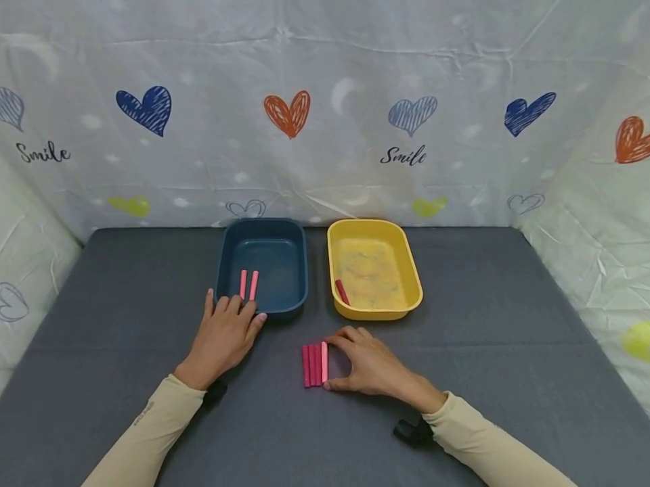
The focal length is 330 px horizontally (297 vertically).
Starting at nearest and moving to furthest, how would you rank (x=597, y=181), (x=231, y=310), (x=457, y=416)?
(x=457, y=416)
(x=231, y=310)
(x=597, y=181)

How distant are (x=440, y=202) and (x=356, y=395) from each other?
464 mm

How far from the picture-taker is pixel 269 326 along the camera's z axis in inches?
23.63

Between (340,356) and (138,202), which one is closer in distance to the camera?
(340,356)

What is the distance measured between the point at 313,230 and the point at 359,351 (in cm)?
33.4

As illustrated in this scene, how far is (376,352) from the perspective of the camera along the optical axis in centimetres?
50.2

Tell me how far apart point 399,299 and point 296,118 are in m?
0.412

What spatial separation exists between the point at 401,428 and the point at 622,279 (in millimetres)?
477

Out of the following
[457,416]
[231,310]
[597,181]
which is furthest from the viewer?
[597,181]

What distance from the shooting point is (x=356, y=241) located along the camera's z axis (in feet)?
2.496

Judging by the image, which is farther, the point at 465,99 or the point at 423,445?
the point at 465,99

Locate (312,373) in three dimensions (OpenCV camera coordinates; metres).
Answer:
(-0.021, 0.234, 0.541)

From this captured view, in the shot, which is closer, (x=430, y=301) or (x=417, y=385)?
(x=417, y=385)

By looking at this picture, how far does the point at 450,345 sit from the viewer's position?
605mm

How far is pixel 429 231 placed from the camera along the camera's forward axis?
812 millimetres

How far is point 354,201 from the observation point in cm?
69.9

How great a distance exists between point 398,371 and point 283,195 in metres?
0.398

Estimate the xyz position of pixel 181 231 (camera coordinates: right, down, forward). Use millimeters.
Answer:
(-341, -32, 780)

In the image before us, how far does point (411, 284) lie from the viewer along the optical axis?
683mm

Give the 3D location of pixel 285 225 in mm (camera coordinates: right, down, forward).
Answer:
(-89, -45, 748)

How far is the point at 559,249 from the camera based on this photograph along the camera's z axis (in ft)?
2.344

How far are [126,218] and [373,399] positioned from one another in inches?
24.58

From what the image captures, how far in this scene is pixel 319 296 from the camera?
654 millimetres
